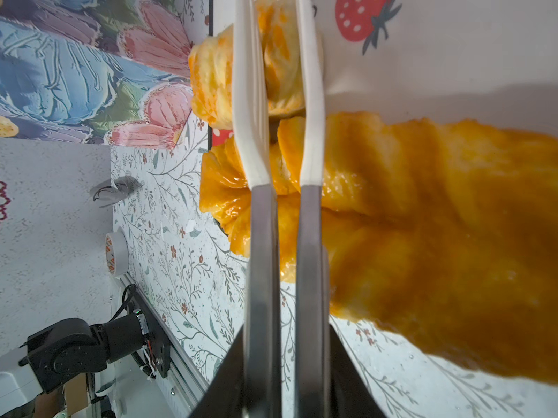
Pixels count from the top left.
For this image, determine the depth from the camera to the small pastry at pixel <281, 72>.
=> Close to 121mm.
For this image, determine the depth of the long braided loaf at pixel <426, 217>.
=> Close to 86mm.
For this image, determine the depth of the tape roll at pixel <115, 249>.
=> Close to 513mm.
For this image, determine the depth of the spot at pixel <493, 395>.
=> Close to 107mm.
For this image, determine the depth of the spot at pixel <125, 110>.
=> Close to 241mm.
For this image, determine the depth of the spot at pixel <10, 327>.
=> Close to 568mm.
